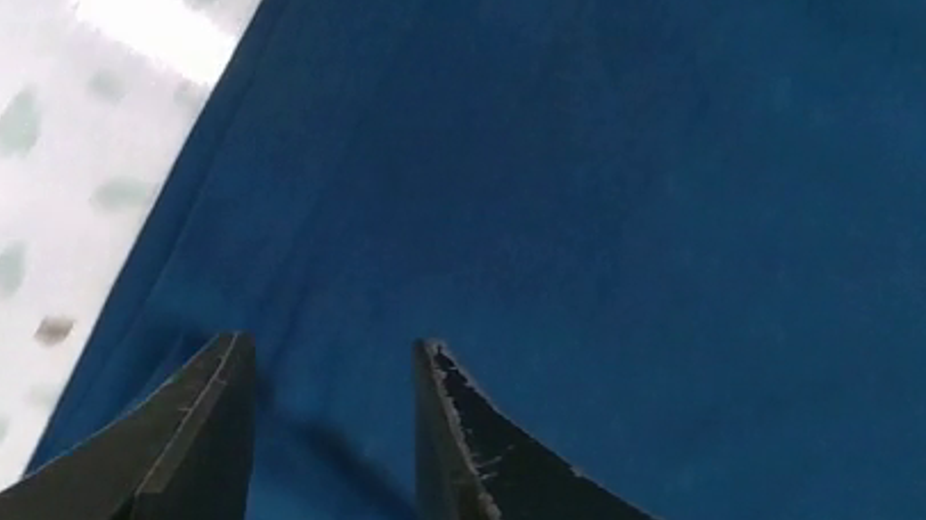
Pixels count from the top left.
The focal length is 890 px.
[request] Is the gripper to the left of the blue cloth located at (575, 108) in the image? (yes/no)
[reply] Yes
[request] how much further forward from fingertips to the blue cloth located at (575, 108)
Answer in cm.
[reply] 6.0 cm or so.
